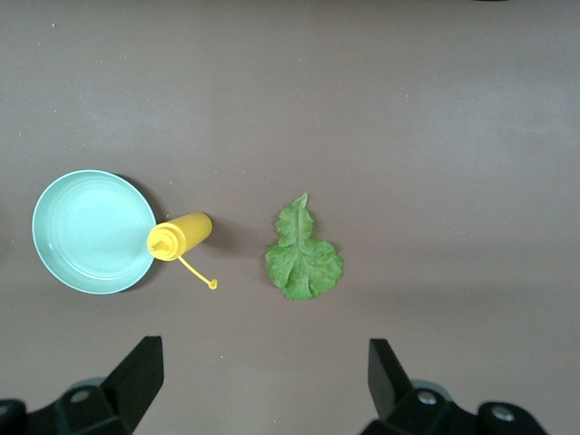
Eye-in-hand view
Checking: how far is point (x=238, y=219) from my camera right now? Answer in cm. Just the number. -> 56.3
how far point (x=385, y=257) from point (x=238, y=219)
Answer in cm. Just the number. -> 24.4
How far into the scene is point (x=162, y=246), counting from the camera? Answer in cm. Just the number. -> 41.3
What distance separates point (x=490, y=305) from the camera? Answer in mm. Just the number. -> 574
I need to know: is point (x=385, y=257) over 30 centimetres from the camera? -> Yep
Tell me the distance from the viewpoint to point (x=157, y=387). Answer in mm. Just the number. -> 142
